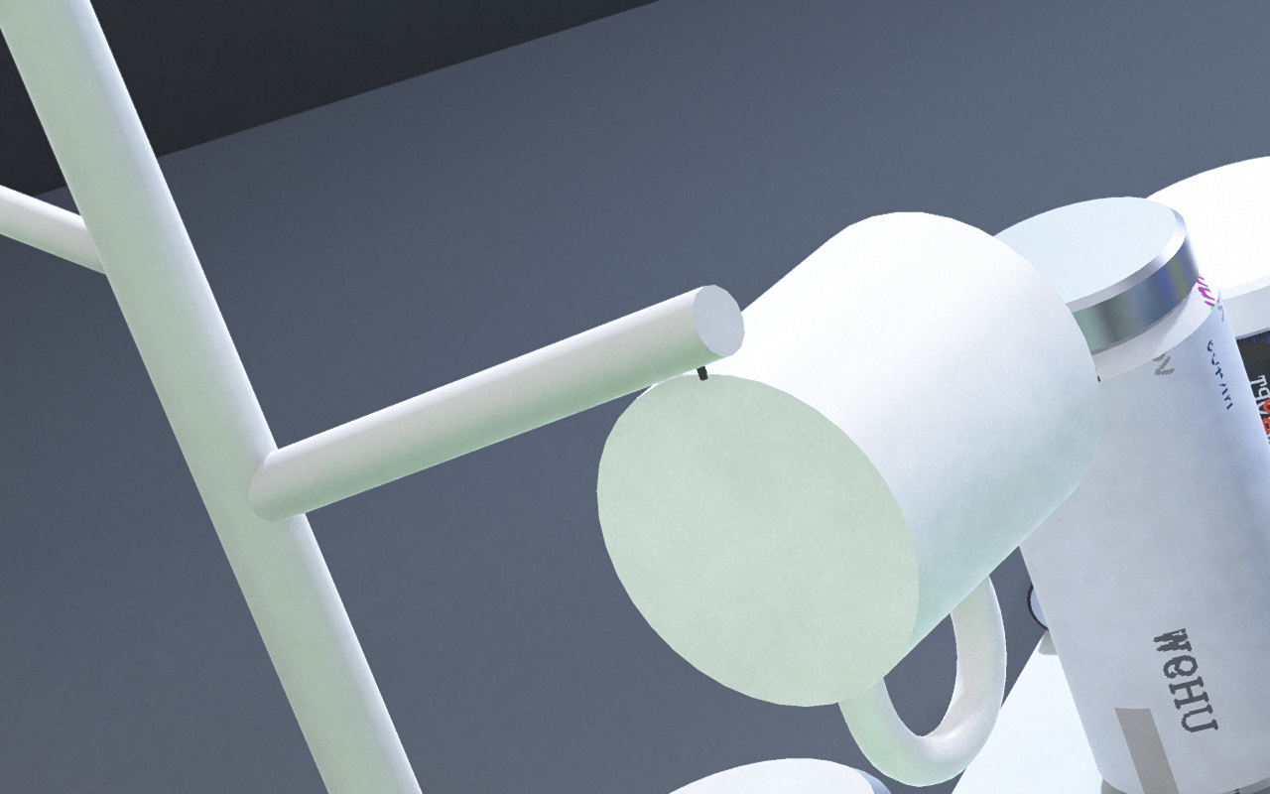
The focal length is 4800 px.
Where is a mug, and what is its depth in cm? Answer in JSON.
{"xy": [857, 478], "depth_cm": 89.3}
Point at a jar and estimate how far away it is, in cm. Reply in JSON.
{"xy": [1158, 511], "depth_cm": 115.2}
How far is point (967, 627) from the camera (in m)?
0.971
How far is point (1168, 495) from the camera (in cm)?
115.1
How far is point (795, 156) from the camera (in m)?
1.678
